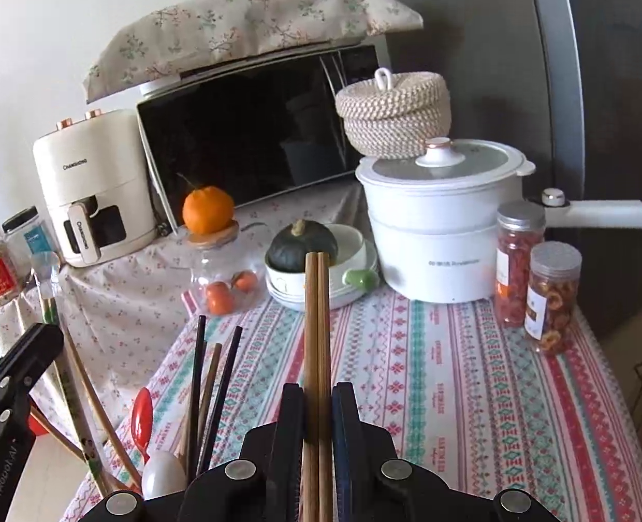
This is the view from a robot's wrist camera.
1. distance camera point (410, 45)
Roughly is fine.
~0.82 m
2. Straight-line distance, point (350, 415) to point (542, 0)? Roughly is fine.
~0.67 m
3. What's the 3D distance point (316, 81) to the patterned tablecloth at (446, 382)? Roughly is fine.
~0.56 m
